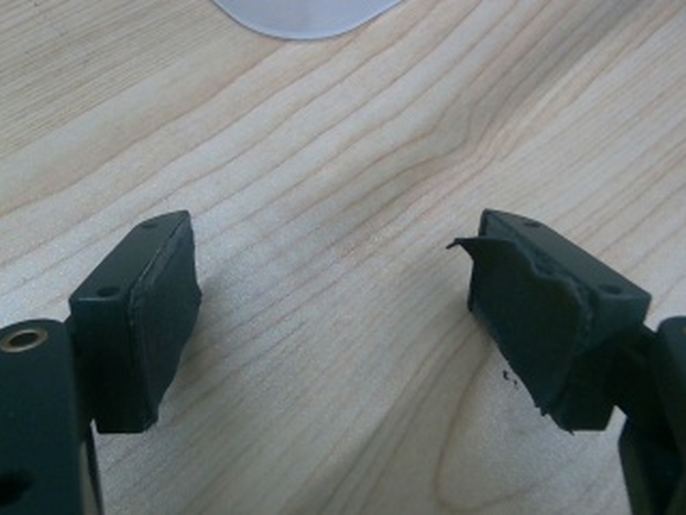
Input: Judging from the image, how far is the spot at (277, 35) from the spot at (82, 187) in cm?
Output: 8 cm.
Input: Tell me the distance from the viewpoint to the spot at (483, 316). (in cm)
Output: 11 cm.
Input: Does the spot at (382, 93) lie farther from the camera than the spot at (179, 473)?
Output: Yep.
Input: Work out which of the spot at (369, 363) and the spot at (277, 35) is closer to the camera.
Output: The spot at (369, 363).
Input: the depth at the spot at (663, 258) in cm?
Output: 13 cm.
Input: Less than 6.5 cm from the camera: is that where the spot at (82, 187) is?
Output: Nope.
